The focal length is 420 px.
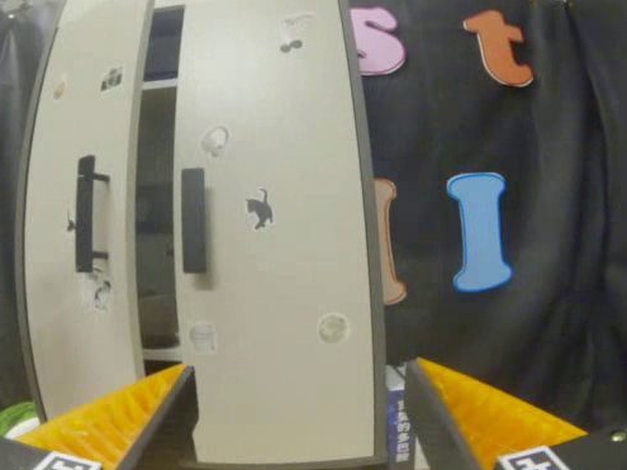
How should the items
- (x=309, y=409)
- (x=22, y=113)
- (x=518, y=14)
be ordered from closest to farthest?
(x=309, y=409), (x=22, y=113), (x=518, y=14)

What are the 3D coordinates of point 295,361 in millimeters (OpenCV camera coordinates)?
(-22, 190, 510)

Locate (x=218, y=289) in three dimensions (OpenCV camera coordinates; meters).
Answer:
(-0.123, 0.082, 0.517)

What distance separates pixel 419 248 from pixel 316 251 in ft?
1.491

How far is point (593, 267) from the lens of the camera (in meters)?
0.912

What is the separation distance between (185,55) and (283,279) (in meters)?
0.416

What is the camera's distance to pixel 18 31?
2.466 ft

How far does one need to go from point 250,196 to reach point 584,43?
114.9cm

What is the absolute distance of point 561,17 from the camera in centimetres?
92.6

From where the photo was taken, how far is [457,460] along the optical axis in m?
0.091

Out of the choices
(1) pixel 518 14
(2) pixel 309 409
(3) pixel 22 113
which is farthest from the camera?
(1) pixel 518 14

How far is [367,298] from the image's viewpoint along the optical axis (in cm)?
51.1

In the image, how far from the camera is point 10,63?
0.747 metres

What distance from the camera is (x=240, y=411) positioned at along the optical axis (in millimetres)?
506

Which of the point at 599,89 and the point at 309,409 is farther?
the point at 599,89

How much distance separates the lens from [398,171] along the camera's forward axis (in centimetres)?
90.1

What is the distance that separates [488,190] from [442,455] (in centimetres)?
91.5

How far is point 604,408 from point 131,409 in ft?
4.200

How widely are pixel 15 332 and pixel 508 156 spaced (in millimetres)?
1315

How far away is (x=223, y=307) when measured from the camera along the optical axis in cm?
51.6

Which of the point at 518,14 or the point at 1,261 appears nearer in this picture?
the point at 1,261

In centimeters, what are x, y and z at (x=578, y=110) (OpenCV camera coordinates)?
(73.5, -36.6, 89.6)

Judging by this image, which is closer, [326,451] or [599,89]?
[326,451]
